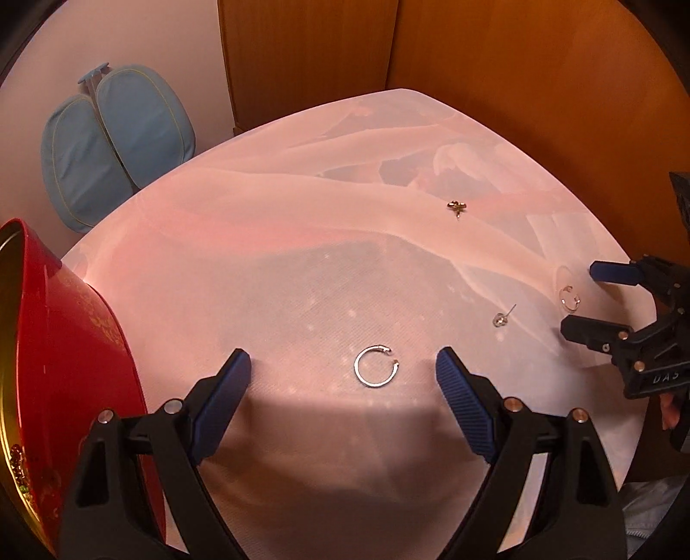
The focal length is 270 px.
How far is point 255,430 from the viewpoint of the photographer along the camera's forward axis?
105 mm

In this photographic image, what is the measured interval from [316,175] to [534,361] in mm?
200

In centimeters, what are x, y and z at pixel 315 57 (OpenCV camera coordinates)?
(-6.1, -50.3, 42.8)

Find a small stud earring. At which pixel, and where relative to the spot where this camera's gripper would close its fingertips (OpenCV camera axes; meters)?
(502, 318), offset (0.098, -0.013, 0.009)

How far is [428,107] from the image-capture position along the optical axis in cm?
28.2

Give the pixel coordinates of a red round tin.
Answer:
(64, 344)

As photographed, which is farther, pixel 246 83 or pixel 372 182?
pixel 246 83

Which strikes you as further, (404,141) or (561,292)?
(404,141)

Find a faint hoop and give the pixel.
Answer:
[569,297]

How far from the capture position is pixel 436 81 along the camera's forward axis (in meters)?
0.33

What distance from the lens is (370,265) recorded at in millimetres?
153

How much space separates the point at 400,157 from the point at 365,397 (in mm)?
194

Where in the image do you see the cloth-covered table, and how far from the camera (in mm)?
(301, 267), 149 mm

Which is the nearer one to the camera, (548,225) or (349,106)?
(548,225)

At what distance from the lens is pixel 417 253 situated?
6.26 inches

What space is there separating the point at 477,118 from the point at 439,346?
38.9cm

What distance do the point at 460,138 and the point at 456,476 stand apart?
309 millimetres

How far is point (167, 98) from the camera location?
1.366 ft

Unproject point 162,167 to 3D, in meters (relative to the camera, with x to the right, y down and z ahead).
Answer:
(-0.484, -0.310, 0.538)

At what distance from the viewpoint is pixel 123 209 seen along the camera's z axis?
0.17 m

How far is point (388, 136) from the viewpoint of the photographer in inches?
8.96

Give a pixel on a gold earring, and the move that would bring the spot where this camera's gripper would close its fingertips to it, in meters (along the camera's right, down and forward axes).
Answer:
(456, 208), offset (0.087, -0.092, 0.052)
